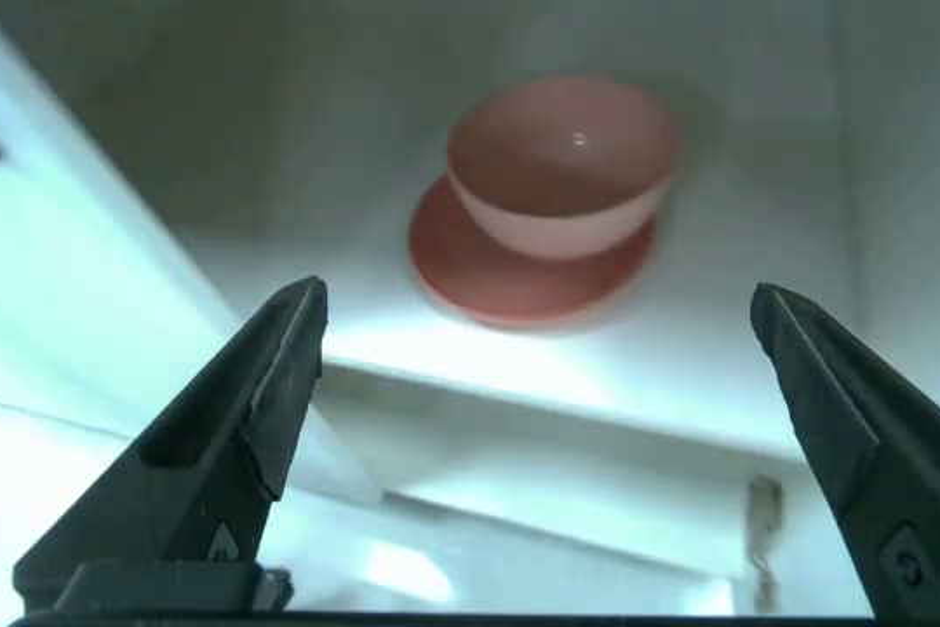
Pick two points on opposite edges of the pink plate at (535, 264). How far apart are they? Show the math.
Physical size ≈ 16.2 cm
Edge pixels: (409, 239), (626, 283)
Apparent size = √((626 - 409)² + (283 - 239)²) = 221 px
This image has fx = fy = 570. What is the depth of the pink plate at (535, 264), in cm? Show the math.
Distance from the camera = focal length · physical size / apparent size = 570 · 16.2 / 221 = 41.8 cm
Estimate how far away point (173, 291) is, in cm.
32.0
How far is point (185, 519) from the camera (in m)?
0.07
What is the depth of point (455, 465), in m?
0.63
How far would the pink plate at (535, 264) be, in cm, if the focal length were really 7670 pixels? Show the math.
Distance from the camera = focal length · physical size / apparent size = 7670 · 16.2 / 221 = 562.2 cm
